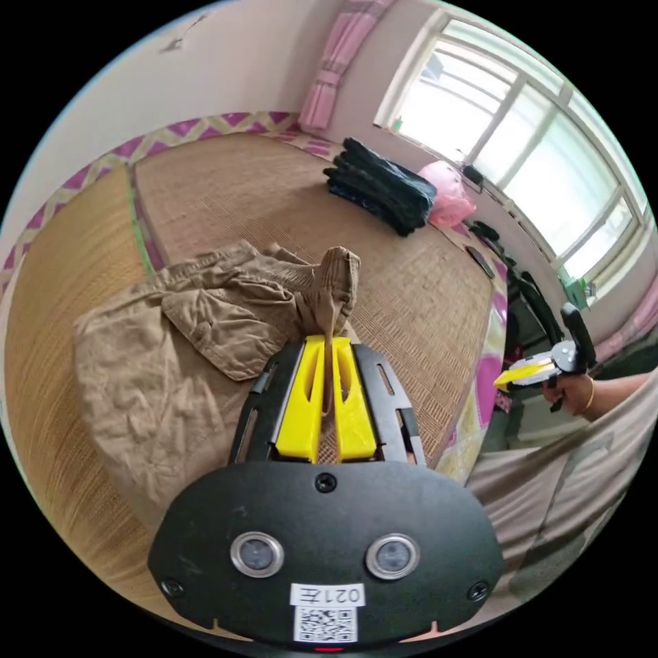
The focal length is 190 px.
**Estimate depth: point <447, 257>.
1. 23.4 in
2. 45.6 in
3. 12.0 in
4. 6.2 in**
1.

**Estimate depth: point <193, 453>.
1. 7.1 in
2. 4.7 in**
1.

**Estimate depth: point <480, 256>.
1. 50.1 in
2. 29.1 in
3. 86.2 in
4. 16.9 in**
2.

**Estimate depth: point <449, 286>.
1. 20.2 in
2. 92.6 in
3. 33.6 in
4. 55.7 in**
1.

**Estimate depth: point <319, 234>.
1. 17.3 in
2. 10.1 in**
1.

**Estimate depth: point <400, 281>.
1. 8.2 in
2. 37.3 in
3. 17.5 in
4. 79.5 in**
3.

